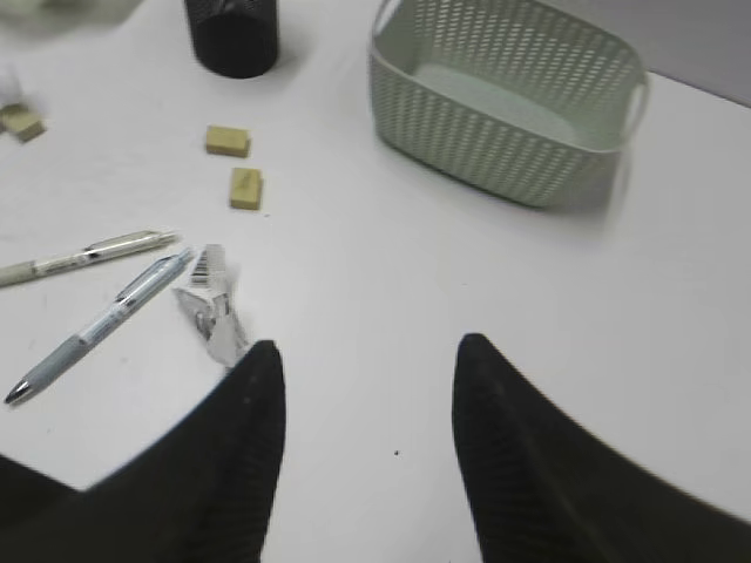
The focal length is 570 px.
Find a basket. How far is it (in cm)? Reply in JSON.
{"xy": [509, 94], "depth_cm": 54.4}
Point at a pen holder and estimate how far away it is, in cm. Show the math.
Pixel: (232, 32)
Opposite edges: (193, 39), (277, 39)
Size in pixels = 277 − 193 = 84 px
Physical size ≈ 7.0 cm
Depth = focal length × physical size / size in pixels = 570 × 7.0 / 84 = 47.5 cm
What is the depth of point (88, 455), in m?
0.340
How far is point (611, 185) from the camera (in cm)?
50.4
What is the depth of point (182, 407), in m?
0.360
